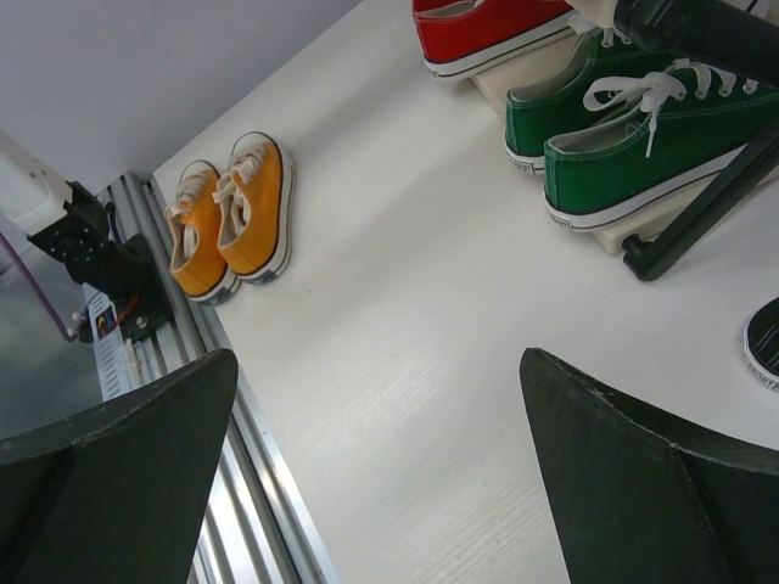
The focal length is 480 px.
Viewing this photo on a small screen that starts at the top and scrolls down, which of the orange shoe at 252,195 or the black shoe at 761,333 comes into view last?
The black shoe
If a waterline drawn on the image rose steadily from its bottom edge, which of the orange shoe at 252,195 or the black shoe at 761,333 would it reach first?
The black shoe
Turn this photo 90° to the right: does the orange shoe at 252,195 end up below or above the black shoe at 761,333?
Above
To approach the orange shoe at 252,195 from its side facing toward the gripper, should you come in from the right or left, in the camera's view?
Right
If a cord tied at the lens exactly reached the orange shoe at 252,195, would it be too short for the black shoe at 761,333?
No
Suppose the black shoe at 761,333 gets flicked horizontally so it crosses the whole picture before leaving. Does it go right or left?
Left
